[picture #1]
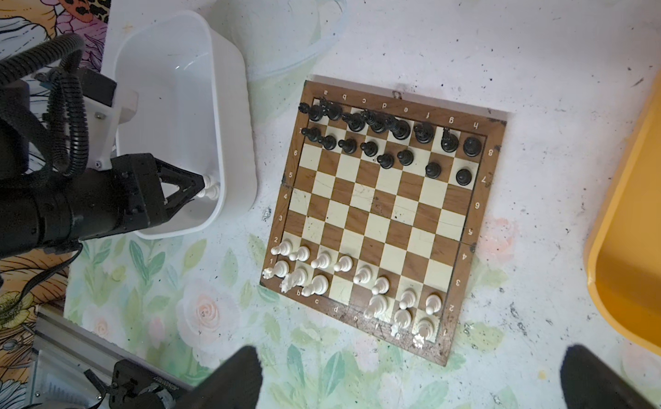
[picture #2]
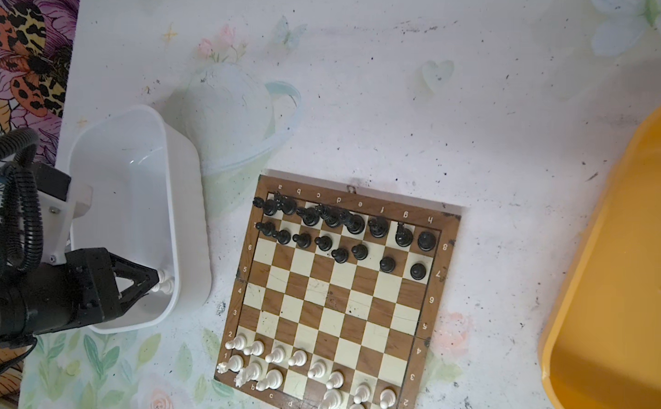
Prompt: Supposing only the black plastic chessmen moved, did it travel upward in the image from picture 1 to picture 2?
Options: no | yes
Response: no

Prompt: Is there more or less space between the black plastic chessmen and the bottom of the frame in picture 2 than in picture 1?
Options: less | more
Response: less

